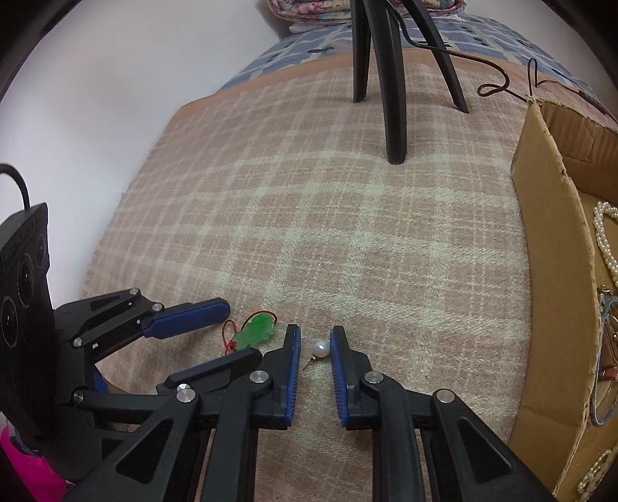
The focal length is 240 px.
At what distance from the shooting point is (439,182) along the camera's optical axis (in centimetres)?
13.4

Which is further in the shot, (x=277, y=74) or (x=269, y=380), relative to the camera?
(x=277, y=74)

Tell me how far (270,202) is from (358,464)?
0.186 meters

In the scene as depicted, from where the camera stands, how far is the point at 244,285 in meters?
0.157

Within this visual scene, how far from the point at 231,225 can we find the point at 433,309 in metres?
0.159

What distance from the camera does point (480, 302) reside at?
0.099 metres

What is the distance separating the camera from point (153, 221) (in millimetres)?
249

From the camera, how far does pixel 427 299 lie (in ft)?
0.365

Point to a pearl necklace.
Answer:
(605, 239)

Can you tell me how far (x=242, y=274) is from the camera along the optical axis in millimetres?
161

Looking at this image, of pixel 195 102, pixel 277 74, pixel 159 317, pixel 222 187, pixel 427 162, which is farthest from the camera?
pixel 195 102

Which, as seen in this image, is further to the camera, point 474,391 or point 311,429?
point 311,429

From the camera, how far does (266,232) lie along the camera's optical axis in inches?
6.64

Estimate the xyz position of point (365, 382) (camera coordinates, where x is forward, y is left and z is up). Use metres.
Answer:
(0.076, -0.019, -0.040)

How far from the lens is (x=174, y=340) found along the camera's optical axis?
0.163 meters

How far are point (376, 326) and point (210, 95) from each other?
0.556 metres

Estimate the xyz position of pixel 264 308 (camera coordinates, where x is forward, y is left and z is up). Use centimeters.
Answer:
(14.4, 2.8, -2.4)

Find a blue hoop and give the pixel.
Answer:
[603,406]

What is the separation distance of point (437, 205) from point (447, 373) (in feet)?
0.321
